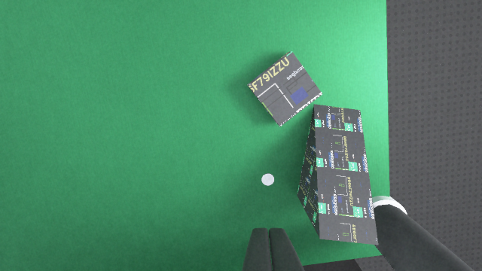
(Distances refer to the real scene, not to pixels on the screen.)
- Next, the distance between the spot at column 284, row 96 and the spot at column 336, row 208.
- Approximately 18.2 cm
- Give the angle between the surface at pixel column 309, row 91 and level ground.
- Approximately 0°
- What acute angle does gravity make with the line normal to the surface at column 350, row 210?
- Approximately 40°
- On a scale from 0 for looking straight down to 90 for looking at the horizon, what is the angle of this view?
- Approximately 12°
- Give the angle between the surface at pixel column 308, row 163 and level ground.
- Approximately 90°
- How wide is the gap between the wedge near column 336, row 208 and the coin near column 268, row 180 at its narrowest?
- Approximately 4.6 cm
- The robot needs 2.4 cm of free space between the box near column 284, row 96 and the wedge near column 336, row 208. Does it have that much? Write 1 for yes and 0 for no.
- 0
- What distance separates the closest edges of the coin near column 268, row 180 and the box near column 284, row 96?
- Approximately 9.1 cm
